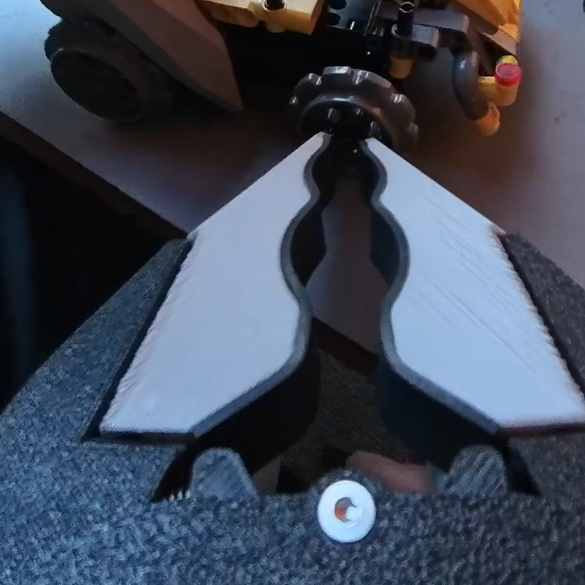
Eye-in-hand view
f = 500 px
pixel (477, 310) further from lens than pixel (307, 11)
Return a boolean. false
Does pixel (269, 104) lie farther from the camera than pixel (559, 578)? Return a boolean. true
Need depth of pixel (242, 382) from the camera. 7.4 cm
the depth at pixel (342, 315)? 14.6 cm
Depth of pixel (330, 451) from the viewer? 39.2 cm
how far is pixel (477, 310) from pixel (330, 451) in real life 32.9 cm
Distance of pixel (559, 578) relative to pixel (342, 315)? 9.8 cm
Work out how far pixel (269, 104) is from pixel (242, 382). 12.8 cm
